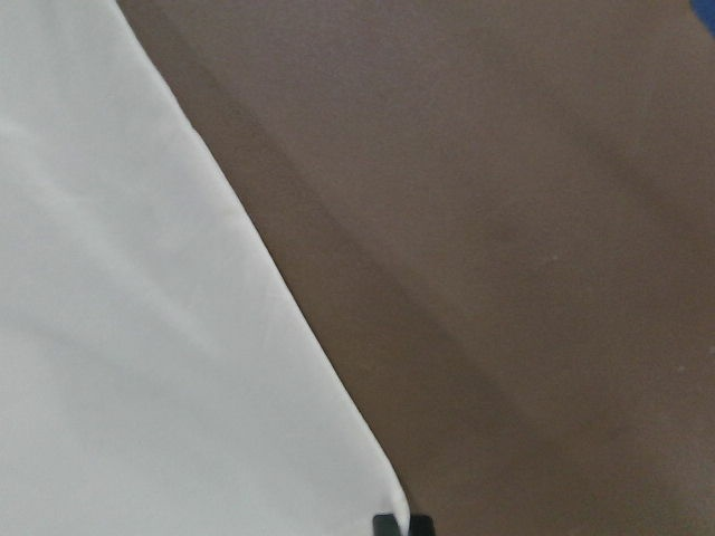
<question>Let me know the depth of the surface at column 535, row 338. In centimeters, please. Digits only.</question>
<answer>18</answer>
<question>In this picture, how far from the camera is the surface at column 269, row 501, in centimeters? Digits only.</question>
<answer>19</answer>
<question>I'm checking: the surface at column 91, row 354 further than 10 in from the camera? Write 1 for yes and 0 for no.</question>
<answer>0</answer>
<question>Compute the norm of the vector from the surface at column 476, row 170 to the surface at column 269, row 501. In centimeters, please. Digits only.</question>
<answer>14</answer>
